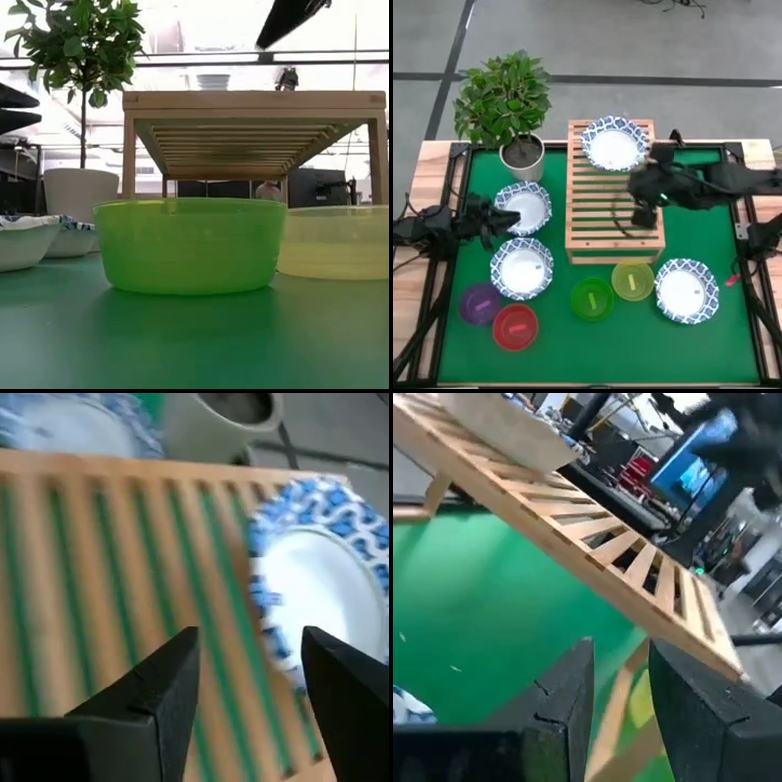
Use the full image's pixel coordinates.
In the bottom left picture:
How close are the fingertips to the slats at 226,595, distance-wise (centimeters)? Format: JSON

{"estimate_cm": 15.2}

